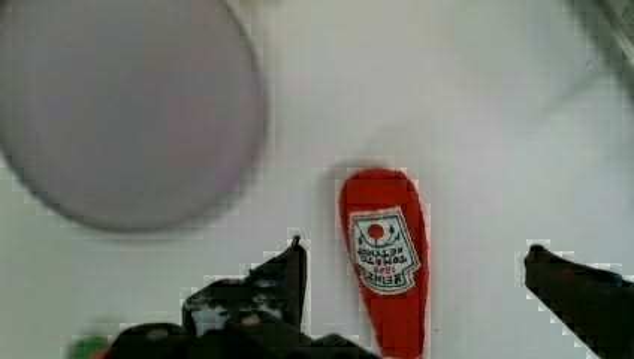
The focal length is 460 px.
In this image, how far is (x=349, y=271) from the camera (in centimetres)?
41.1

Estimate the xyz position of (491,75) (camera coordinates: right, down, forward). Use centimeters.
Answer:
(14.5, -8.6, 40.3)

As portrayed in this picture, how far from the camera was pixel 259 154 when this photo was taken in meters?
0.407

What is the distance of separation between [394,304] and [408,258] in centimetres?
4.2

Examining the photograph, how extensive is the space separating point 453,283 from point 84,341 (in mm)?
330

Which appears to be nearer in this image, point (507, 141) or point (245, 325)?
point (245, 325)

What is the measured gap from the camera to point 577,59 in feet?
1.308

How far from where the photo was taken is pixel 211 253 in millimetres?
410

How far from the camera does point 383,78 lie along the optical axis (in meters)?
0.403

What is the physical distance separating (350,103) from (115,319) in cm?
28.3

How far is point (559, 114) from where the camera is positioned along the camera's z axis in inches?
15.84

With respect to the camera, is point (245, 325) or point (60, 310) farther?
point (60, 310)

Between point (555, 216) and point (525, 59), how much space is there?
0.140 meters

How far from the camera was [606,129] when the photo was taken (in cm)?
40.3

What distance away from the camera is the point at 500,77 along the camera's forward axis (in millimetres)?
402

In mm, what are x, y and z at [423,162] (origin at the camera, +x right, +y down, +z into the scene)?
(88, -11, 405)

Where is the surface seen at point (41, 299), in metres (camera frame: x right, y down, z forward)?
(-0.252, 0.112, 0.411)

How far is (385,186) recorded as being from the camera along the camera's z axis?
39.3 centimetres

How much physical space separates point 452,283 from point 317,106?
19.5 cm

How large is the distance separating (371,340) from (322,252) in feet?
0.295
